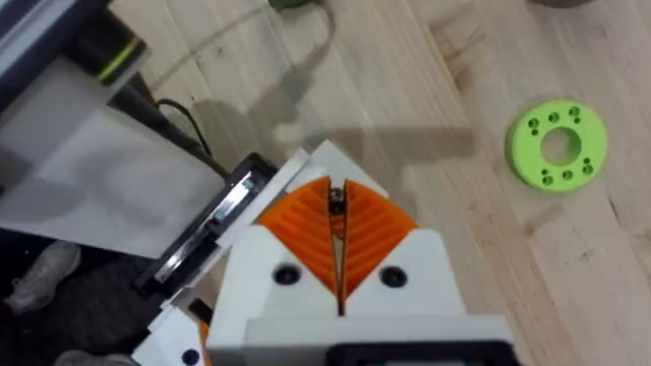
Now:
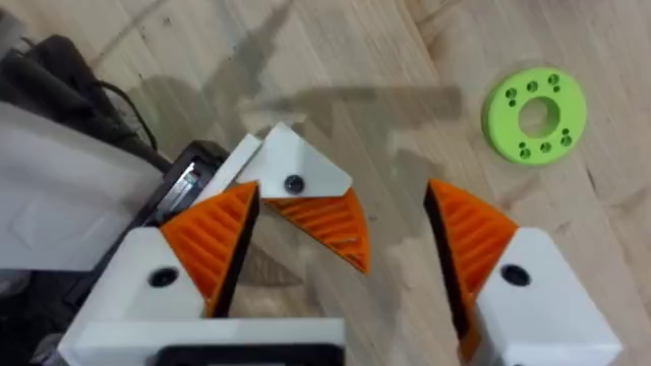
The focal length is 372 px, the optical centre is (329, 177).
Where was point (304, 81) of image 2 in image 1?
[340, 108]
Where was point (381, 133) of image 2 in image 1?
[410, 157]
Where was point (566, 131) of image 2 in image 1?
[587, 160]
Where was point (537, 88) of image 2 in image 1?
[558, 119]
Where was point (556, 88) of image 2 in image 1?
[577, 120]
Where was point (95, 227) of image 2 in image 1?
[172, 219]
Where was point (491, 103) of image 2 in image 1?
[514, 132]
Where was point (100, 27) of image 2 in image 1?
[161, 57]
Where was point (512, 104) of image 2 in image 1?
[534, 133]
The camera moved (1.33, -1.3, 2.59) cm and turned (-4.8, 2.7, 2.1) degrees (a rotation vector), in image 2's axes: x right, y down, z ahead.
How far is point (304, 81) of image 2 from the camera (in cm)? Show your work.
In image 1: (340, 108)
Lens distortion: small
With the camera's turn undone = (340, 108) rotated by (4.8, -2.7, -2.1) degrees = (319, 75)
Disparity in x = 319 - 304 = 15 px
Pixels from centre = 319 - 329 = -10 px
Depth = (focal length × move right - pixels from centre × move ahead) / disparity = (372 × 1.33 - (-10) × 2.59) / 15 = (494.76 - (-25.9)) / 15 = 520.66 / 15 = 34.7 cm
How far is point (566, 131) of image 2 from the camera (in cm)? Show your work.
In image 1: (587, 160)
Lens distortion: small
With the camera's turn undone = (587, 160) rotated by (4.8, -2.7, -2.1) degrees = (562, 121)
Disparity in y = 121 - 131 = -10 px
Pixels from centre = 121 - 177 = -56 px
Depth = (focal length × move down - pixels from centre × move ahead) / disparity = (372 × (-1.3) - (-56) × 2.59) / (-10) = (-483.6 - (-145.04)) / (-10) = -338.56 / (-10) = 33.9 cm
